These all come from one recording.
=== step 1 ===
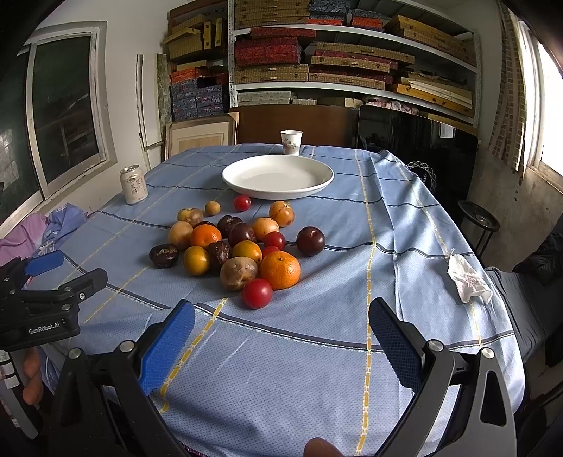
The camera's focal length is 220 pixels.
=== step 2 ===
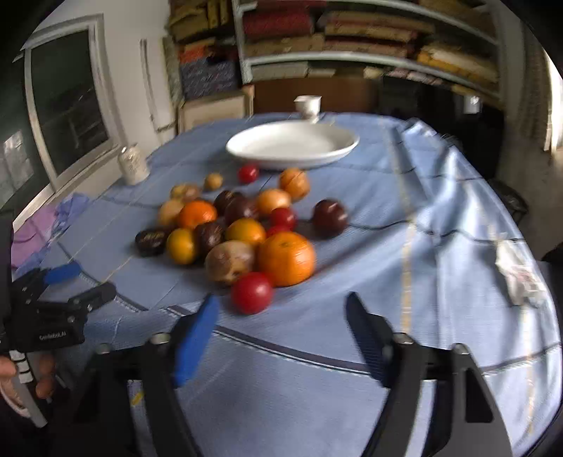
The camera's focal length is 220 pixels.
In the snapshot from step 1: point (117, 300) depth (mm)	206
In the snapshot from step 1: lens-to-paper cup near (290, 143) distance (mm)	668
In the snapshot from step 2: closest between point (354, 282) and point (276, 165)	point (354, 282)
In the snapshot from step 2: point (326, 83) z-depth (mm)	1116
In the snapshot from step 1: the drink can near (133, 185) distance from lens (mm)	424
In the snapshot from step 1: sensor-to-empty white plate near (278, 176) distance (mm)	531
